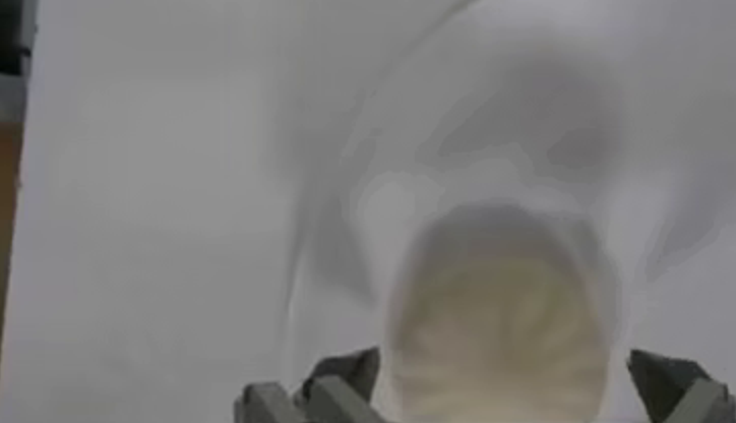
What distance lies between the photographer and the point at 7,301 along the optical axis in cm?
28.6

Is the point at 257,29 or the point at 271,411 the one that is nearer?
the point at 271,411

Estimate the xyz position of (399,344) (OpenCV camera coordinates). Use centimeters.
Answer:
(1.3, 5.2, 26.0)

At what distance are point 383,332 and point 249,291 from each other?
57 millimetres

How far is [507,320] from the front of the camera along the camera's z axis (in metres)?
0.259

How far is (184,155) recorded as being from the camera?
277 millimetres

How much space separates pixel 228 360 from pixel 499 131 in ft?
0.460

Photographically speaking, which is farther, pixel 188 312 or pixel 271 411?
pixel 188 312

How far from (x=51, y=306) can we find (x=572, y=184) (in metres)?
0.211

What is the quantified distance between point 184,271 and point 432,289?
0.323 ft

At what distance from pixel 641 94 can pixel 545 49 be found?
0.043 meters

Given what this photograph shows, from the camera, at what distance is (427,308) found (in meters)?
0.259

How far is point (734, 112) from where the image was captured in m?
0.248

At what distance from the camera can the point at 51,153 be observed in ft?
0.925

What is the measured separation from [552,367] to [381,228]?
0.289 feet

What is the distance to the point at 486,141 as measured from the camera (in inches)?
9.94

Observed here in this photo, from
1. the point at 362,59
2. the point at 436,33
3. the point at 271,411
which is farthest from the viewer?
the point at 362,59

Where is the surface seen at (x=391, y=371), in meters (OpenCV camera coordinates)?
(0.010, 0.062, 0.261)

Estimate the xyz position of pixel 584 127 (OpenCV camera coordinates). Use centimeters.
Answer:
(8.6, -3.3, 25.3)

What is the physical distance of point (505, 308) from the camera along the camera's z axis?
0.849 feet

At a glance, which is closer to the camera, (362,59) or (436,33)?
(436,33)

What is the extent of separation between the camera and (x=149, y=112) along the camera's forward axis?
0.911ft

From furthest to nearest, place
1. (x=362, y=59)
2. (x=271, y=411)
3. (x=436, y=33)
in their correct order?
(x=362, y=59)
(x=436, y=33)
(x=271, y=411)
